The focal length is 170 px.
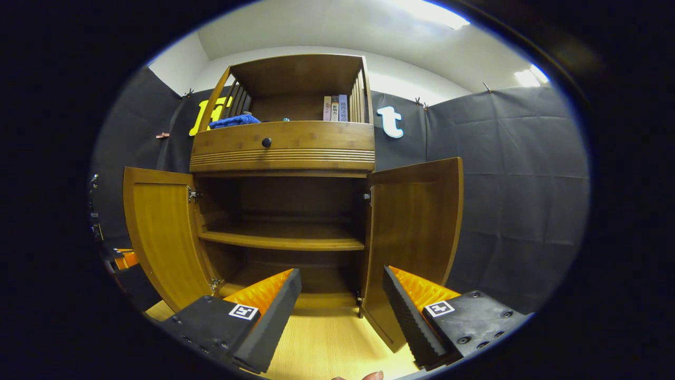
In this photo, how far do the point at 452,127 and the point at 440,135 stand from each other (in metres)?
0.133

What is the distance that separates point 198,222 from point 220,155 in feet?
0.871

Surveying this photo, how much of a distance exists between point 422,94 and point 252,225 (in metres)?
1.757

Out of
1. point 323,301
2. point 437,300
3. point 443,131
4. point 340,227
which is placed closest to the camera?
point 437,300

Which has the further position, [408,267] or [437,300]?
[408,267]

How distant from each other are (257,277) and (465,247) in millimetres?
1172

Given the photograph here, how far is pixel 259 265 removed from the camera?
2.494 feet

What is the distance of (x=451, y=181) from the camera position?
0.177 metres

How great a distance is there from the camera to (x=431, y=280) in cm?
19.4

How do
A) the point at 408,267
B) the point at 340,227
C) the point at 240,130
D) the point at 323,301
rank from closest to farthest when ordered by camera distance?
the point at 408,267 < the point at 240,130 < the point at 323,301 < the point at 340,227

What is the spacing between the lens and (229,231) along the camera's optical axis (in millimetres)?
503

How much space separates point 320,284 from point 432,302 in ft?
2.285

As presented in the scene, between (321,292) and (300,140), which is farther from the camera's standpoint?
(321,292)

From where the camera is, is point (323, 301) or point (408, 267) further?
point (323, 301)

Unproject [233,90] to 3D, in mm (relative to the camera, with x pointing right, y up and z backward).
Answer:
(-512, 570, -551)

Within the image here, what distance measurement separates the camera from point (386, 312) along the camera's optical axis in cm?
30.3

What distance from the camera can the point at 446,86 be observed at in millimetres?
1279

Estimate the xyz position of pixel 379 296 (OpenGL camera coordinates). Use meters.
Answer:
(0.106, -0.303, -0.356)

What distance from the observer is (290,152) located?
1.349 feet

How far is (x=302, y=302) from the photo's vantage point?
0.494m

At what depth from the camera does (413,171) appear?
256mm

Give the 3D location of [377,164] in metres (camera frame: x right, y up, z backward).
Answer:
(0.251, 0.216, -1.064)

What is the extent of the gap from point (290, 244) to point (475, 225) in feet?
3.258
